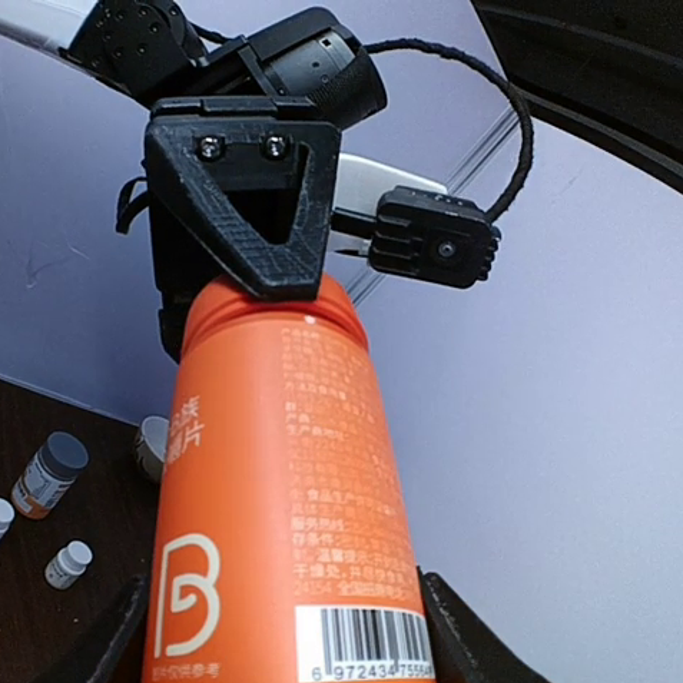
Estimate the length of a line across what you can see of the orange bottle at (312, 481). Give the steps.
Physical size ~ 4.4 cm
Edge pixels: (163, 481), (397, 481)
Size in pixels = 397 - 163 = 234 px
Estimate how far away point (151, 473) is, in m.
0.70
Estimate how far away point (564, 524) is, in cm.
56.4
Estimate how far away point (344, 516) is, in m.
0.07
